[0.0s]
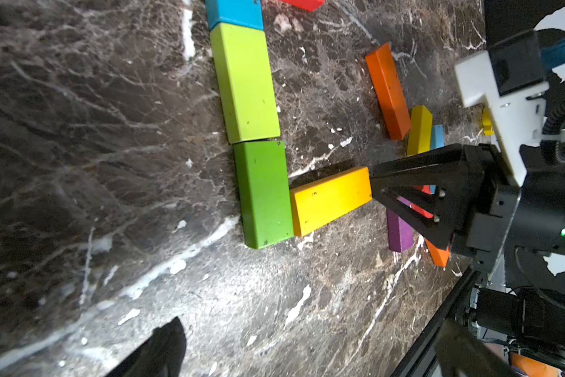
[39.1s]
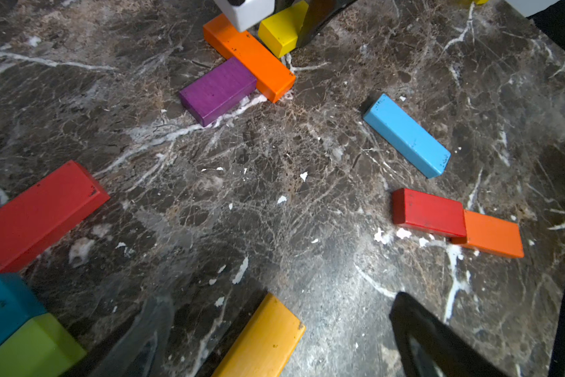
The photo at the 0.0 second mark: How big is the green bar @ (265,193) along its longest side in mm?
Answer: It comes to about 60mm.
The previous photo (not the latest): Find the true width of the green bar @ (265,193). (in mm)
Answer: Something like 32mm.
